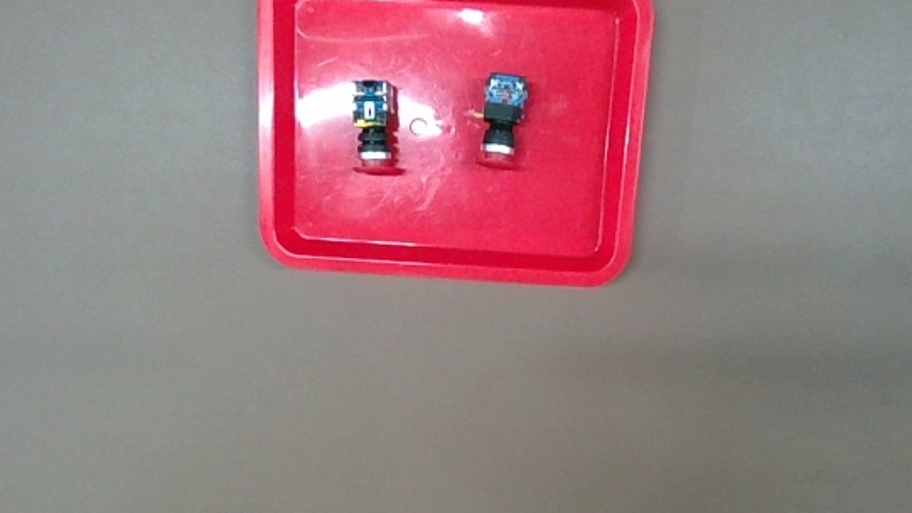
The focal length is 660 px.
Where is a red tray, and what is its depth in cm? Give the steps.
Pixel: (427, 27)
Edges: (260, 109), (640, 131)
Size in the image = sqrt((640 - 260)^2 + (131 - 109)^2) = 381 px
Actual size: about 33.0 cm
Depth = focal length * actual size / size in the image = 660 * 33.0 / 381 = 57.2 cm
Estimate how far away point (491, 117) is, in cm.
55.9
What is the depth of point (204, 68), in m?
0.58
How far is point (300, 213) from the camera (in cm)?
61.0
